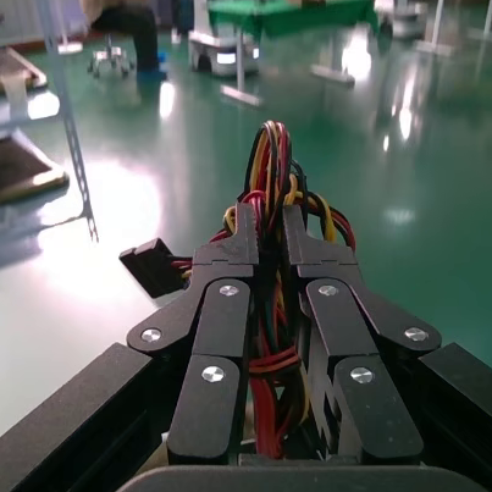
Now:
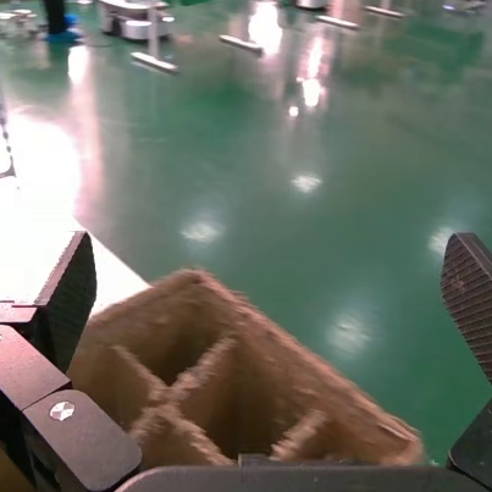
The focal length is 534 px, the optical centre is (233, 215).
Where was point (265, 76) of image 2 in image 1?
[356, 108]
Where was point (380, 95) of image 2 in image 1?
[483, 126]
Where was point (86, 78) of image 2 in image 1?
[174, 115]
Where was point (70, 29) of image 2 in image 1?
[160, 67]
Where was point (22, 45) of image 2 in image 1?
[115, 84]
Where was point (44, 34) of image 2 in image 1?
[135, 73]
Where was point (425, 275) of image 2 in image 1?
out of view
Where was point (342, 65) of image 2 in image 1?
[438, 94]
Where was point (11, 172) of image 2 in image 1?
[86, 214]
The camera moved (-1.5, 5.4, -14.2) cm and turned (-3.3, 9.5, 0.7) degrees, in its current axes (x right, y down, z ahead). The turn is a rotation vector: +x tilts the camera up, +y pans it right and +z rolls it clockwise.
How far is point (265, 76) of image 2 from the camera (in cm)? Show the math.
In image 1: (356, 108)
Lens distortion: small
With the camera's turn undone = (356, 108) rotated by (3.3, -9.5, -0.7) degrees = (265, 78)
Shift in y = 78 − 76 = 2 px, too small to triangulate
Estimated depth ≈ 408.1 cm
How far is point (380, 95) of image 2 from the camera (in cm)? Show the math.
In image 1: (483, 126)
Lens distortion: small
With the camera's turn undone = (483, 126) rotated by (3.3, -9.5, -0.7) degrees = (383, 98)
Shift in x = 383 − 380 = 3 px, too small to triangulate
Estimated depth ≈ 379.5 cm
